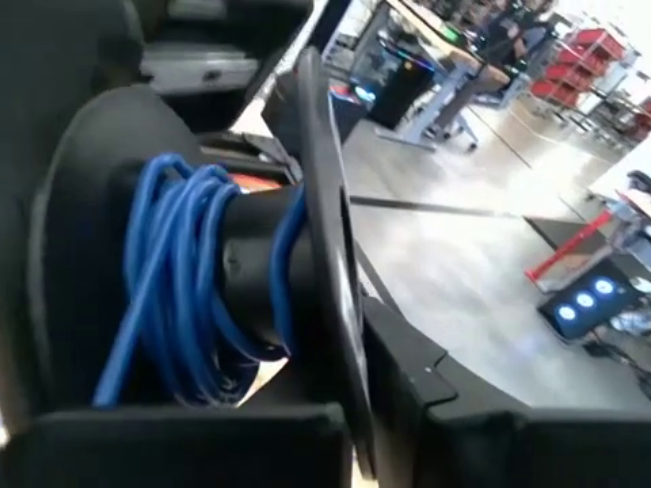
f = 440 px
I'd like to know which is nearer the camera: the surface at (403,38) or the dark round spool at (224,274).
The dark round spool at (224,274).

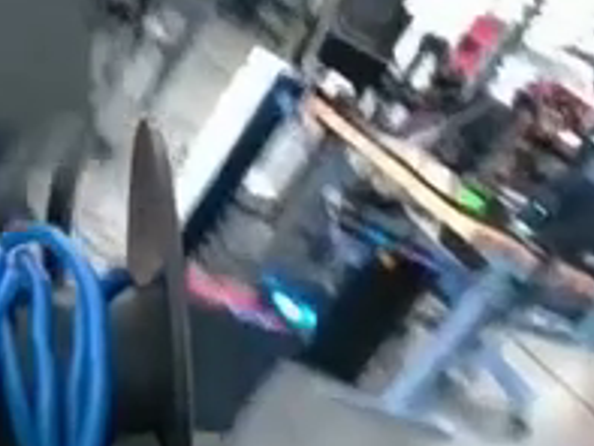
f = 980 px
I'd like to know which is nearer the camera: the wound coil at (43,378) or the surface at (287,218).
The wound coil at (43,378).

